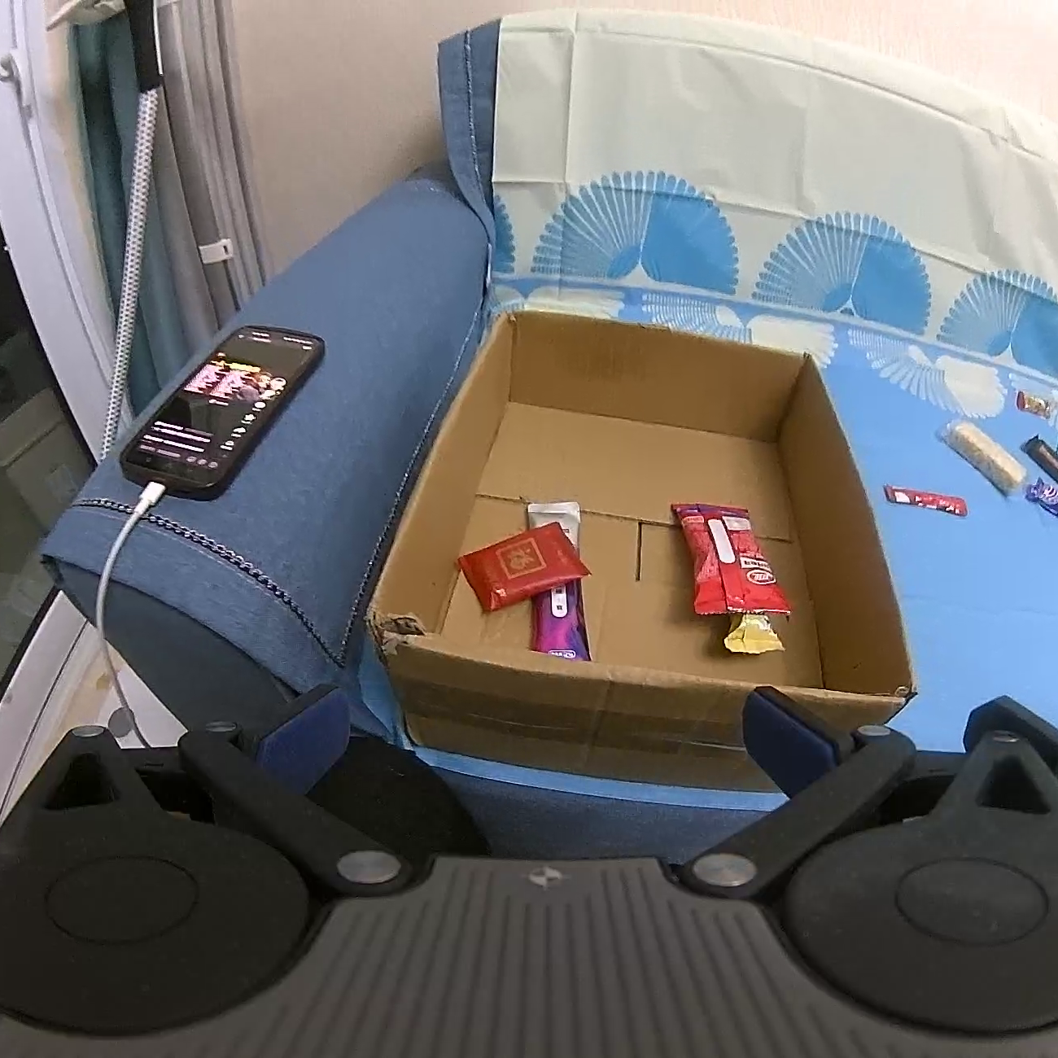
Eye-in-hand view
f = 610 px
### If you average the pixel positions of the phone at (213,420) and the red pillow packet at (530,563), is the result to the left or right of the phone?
right

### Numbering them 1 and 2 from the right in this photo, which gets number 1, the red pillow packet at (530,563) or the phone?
the red pillow packet

